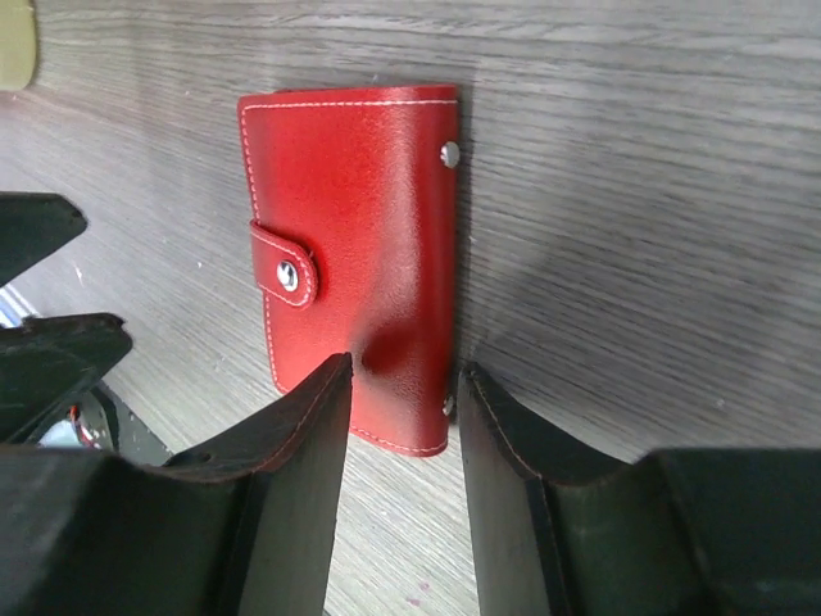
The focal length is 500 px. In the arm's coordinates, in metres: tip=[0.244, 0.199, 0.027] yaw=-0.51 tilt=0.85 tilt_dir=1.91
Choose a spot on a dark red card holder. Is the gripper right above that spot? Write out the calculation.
Dark red card holder: at (352, 173)
Going straight down, the gripper lands at: (403, 368)
Error right in the picture ≈ -0.013 m
Error up in the picture ≈ 0.056 m
Picture right, in the arm's axes = (cos(yaw), sin(yaw)) = (cos(-0.51), sin(-0.51)) = (0.873, -0.488)
Picture up, in the arm's axes = (-sin(yaw), cos(yaw)) = (0.488, 0.873)
Move = error right × picture right + error up × picture up = -0.013 × (0.873, -0.488) + 0.056 × (0.488, 0.873) = (0.016, 0.055) m
Goal = tip + move = (0.244, 0.199) + (0.016, 0.055) = (0.260, 0.254) m
Length of the move = √(0.016² + 0.055²) = 0.057 m
Lined up (within 0.02 m)? 0.057 ≥ 0.02, so no
